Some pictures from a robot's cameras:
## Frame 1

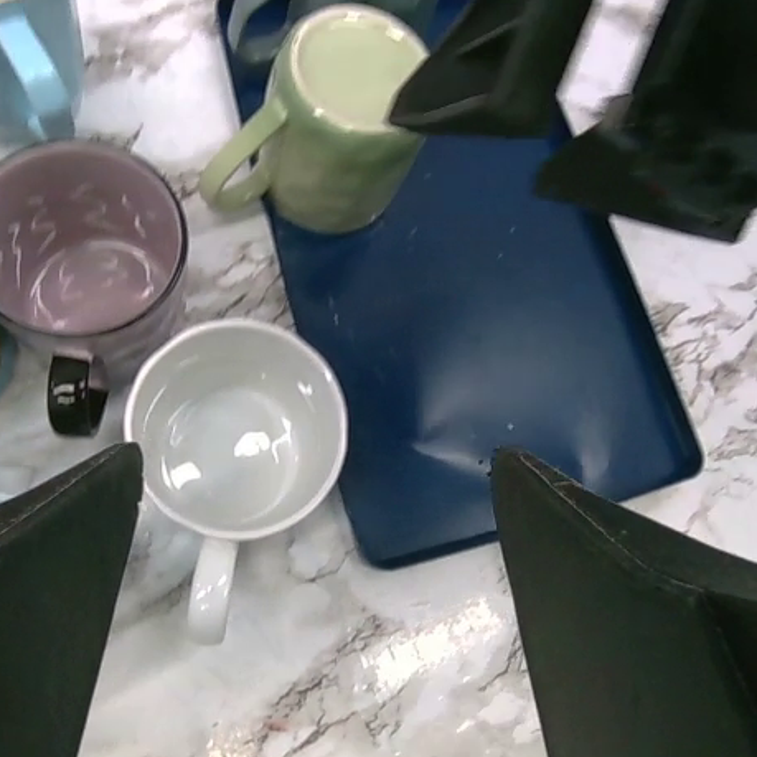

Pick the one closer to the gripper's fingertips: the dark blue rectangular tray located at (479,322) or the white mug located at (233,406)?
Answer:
white mug
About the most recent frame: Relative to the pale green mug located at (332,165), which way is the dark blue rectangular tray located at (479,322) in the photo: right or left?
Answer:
right
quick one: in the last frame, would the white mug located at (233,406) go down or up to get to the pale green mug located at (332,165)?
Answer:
up
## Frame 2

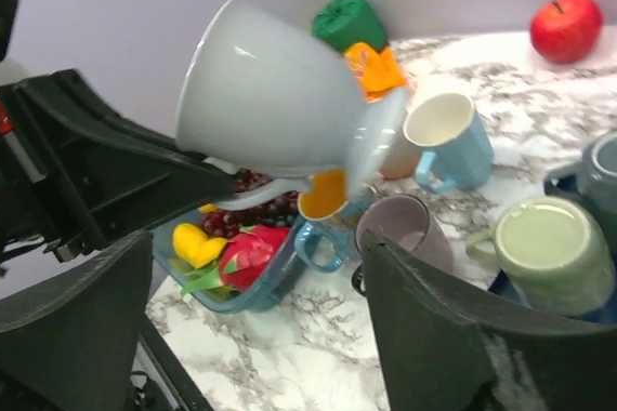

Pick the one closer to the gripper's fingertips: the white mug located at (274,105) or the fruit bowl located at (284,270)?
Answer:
white mug
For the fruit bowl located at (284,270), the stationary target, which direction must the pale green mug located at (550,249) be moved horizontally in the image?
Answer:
left
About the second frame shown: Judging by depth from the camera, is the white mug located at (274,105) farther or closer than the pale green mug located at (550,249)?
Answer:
closer
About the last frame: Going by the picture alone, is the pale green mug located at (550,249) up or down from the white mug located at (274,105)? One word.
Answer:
down
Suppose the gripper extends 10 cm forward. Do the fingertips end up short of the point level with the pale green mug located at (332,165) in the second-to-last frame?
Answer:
Yes
